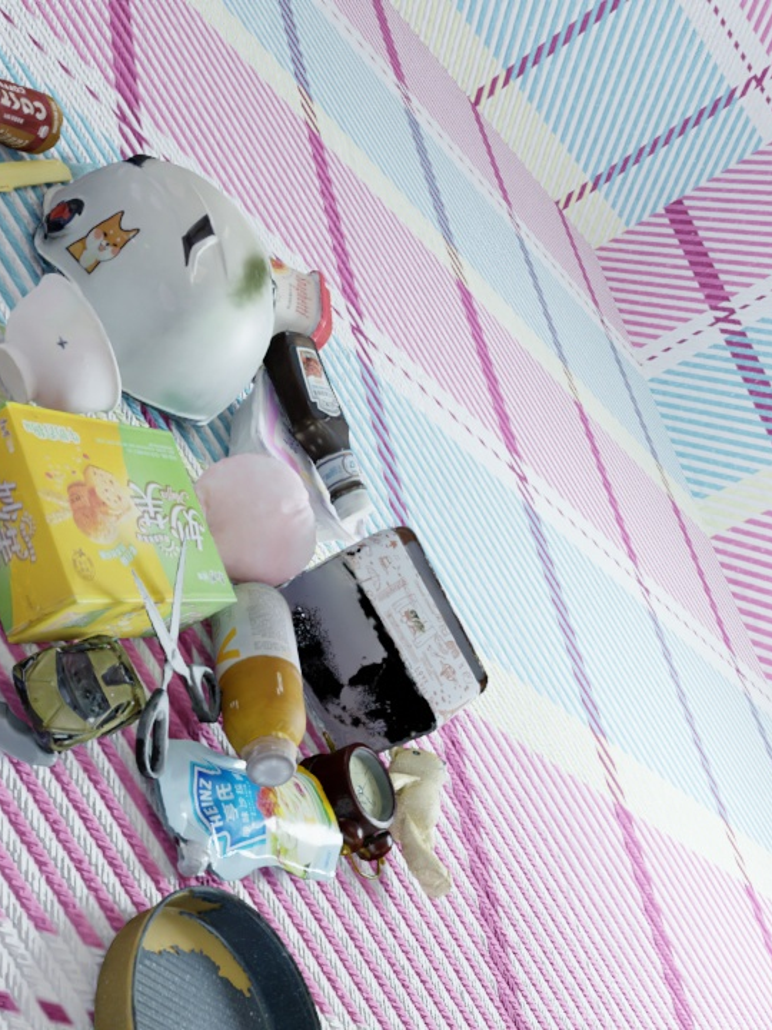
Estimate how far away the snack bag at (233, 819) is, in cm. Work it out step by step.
Opposite edges: (148, 785), (342, 834)
Real size across the line of sight ~ 15.1 cm
Size in the image = sqrt((342 - 148)**2 + (834 - 785)**2) = 200 px
Focal length ~ 1310 px
Distance from the camera = focal length * real size / size in the image = 1310 * 15.1 / 200 = 98.9 cm
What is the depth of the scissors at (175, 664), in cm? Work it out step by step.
Opposite edges: (184, 546), (152, 778)
Real size across the line of sight ~ 16.8 cm
Size in the image = sqrt((184 - 152)**2 + (778 - 546)**2) = 234 px
Distance from the camera = focal length * real size / size in the image = 1310 * 16.8 / 234 = 94.1 cm
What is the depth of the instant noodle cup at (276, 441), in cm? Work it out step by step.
Opposite edges: (251, 383), (358, 538)
Real size across the line of sight ~ 18.9 cm
Size in the image = sqrt((358 - 251)**2 + (538 - 383)**2) = 188 px
Distance from the camera = focal length * real size / size in the image = 1310 * 18.9 / 188 = 131.7 cm
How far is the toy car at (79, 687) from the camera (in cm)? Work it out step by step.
Opposite edges: (25, 713), (134, 669)
Real size across the line of sight ~ 8.0 cm
Size in the image = sqrt((134 - 25)**2 + (713 - 669)**2) = 118 px
Distance from the camera = focal length * real size / size in the image = 1310 * 8.0 / 118 = 88.8 cm
